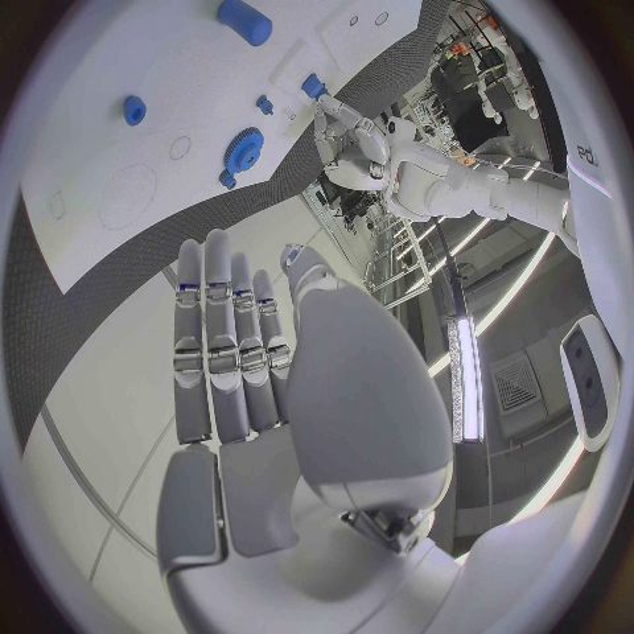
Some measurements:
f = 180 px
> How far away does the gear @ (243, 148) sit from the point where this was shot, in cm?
Estimated at 18.5 cm.
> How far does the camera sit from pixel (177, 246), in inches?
Maybe 10.2 in.
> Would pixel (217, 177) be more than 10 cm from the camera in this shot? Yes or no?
yes
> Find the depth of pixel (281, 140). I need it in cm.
I'd estimate 25.9 cm.
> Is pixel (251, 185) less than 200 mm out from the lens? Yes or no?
no
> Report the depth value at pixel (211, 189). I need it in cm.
The depth is 22.2 cm.
